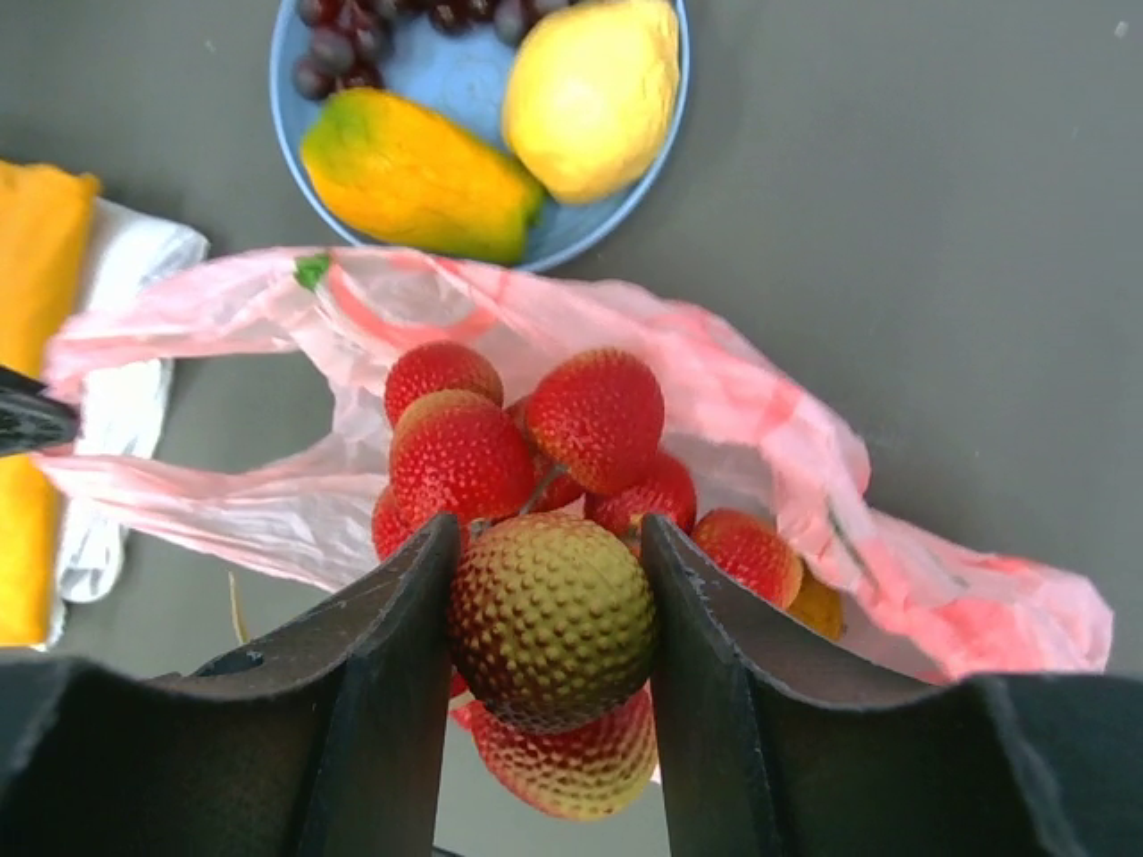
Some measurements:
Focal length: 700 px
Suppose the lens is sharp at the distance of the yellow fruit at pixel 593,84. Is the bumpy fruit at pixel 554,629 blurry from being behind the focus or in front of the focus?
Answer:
In front of the focus
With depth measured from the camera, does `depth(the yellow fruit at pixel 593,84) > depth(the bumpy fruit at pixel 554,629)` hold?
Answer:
Yes
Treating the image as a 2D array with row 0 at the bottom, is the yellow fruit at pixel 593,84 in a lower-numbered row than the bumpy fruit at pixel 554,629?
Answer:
No
